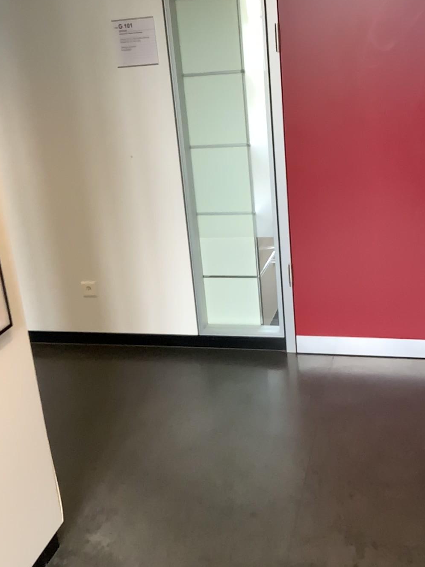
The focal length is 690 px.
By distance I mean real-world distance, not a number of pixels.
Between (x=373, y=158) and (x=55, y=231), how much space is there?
1730 mm

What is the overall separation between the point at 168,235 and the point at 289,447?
1296 millimetres

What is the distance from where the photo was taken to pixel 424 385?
10.2 ft

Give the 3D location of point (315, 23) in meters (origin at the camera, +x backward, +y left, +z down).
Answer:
(-2.97, -0.46, -1.15)

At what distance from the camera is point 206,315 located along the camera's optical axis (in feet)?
12.3

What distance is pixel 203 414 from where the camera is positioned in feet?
10.1

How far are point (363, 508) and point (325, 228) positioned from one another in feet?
4.50

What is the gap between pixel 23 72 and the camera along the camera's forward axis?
3.43 m

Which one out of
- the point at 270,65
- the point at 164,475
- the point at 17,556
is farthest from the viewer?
the point at 270,65

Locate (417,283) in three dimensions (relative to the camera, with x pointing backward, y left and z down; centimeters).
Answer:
(-327, -99, 0)

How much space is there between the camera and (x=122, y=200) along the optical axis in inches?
139

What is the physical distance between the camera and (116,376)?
350 cm

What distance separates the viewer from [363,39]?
9.65ft

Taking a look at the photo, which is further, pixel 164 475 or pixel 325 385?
pixel 325 385

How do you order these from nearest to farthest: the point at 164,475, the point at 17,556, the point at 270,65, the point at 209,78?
the point at 17,556
the point at 164,475
the point at 270,65
the point at 209,78

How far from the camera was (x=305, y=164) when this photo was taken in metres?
3.21

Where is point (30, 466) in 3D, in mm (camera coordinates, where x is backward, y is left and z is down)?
(-2156, 562, 562)

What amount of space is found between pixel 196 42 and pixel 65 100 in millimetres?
726

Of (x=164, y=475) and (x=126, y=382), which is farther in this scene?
(x=126, y=382)

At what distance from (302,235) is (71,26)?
1.50 meters

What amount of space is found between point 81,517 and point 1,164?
1.94m

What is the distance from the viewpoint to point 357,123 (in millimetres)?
3077
